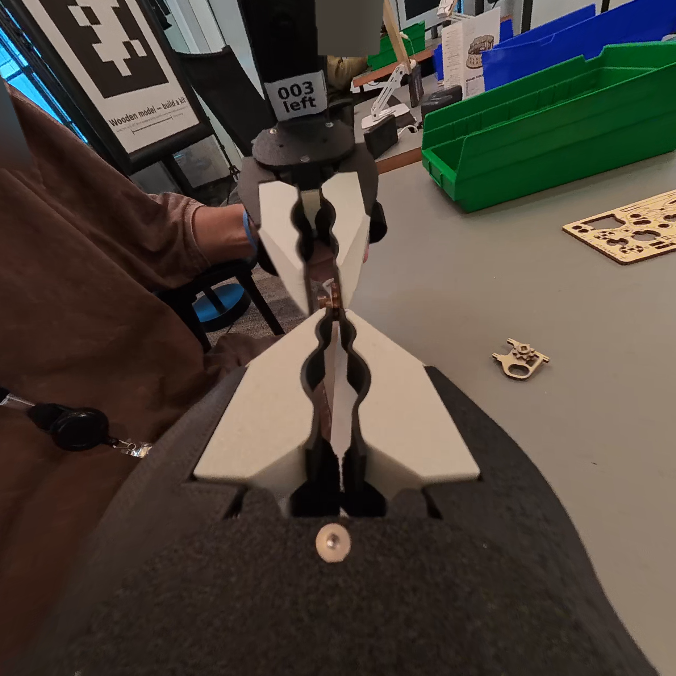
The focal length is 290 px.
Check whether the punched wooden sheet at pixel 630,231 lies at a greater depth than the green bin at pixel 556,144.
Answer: no
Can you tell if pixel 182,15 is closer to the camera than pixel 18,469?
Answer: no
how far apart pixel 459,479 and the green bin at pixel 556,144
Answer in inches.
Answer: 18.8 inches
